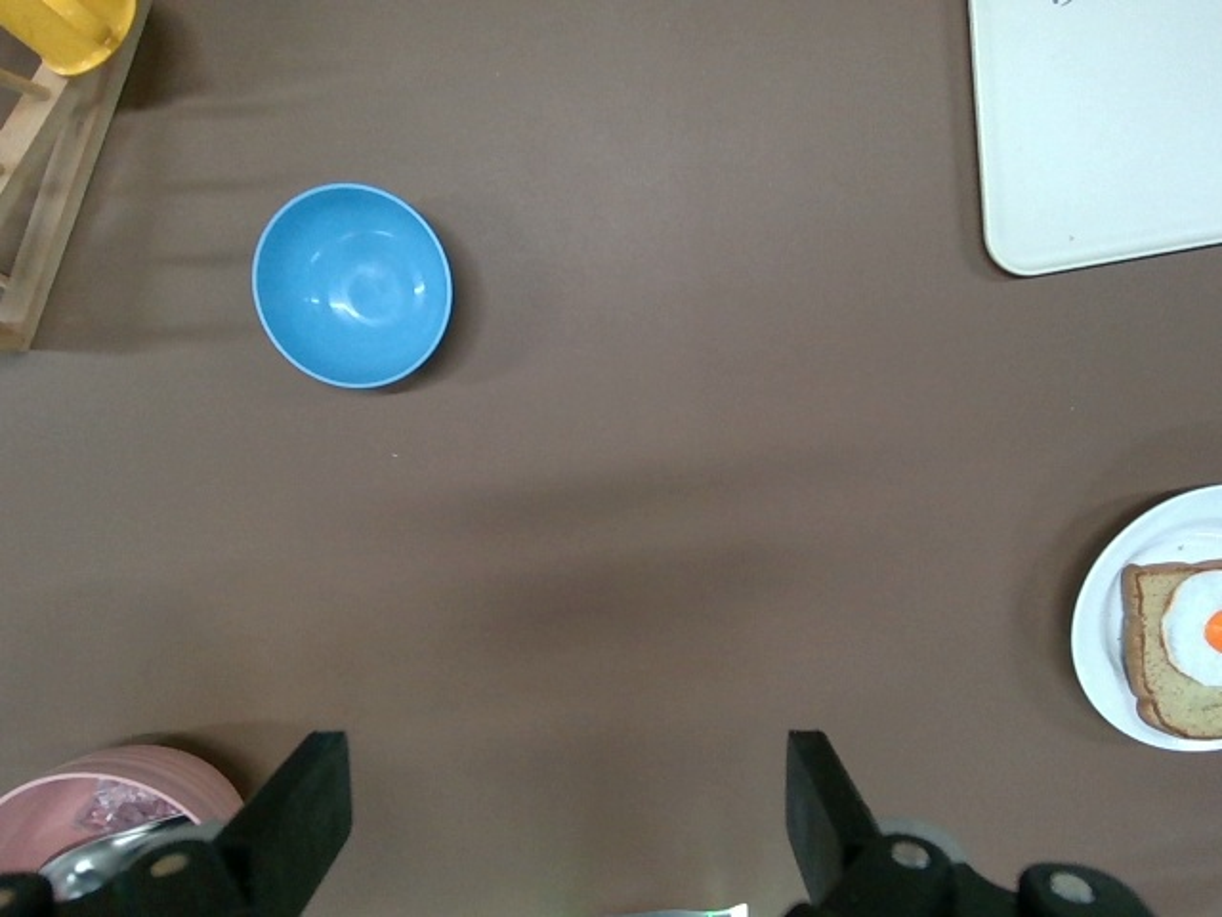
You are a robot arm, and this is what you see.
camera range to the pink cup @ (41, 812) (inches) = 23
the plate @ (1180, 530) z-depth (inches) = 22
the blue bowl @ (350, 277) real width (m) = 0.13
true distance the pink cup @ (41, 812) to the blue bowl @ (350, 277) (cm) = 49
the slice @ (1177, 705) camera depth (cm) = 55
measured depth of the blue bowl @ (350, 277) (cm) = 54
